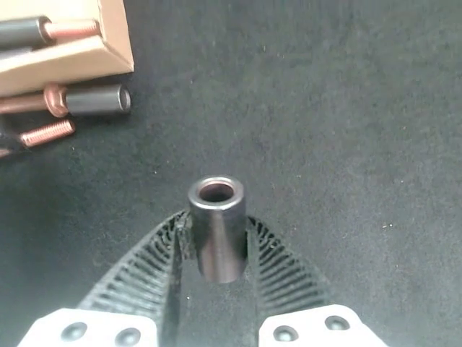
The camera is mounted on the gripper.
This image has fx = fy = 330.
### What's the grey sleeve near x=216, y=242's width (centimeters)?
~1.9 centimeters.

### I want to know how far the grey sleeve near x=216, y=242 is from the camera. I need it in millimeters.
~113 millimeters.

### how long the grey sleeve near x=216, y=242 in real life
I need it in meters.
~0.041 meters.

